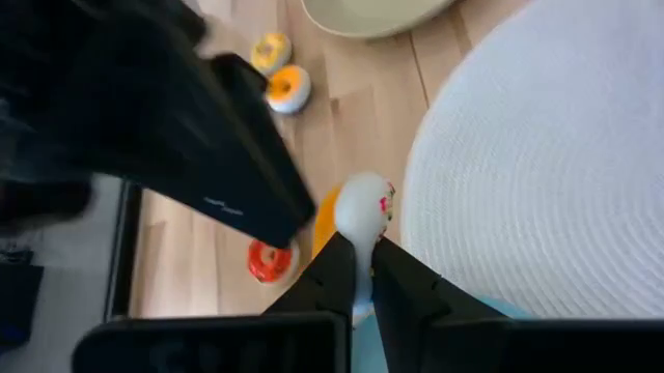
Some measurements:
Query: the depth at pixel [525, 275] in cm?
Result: The depth is 21.3 cm.
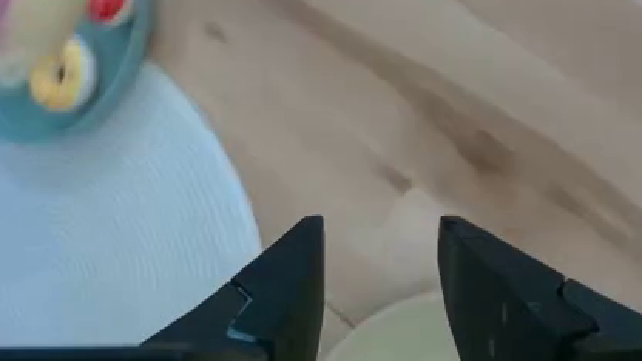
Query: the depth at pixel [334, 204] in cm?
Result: The depth is 28.2 cm.
